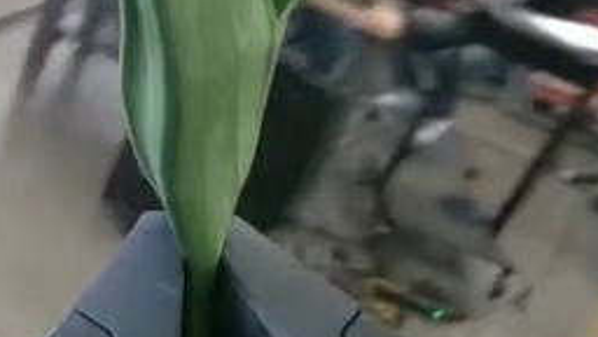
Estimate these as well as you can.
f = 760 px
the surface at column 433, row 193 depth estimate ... 339cm
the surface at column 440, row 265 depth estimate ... 310cm
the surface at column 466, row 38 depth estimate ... 296cm
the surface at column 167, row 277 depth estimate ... 8cm
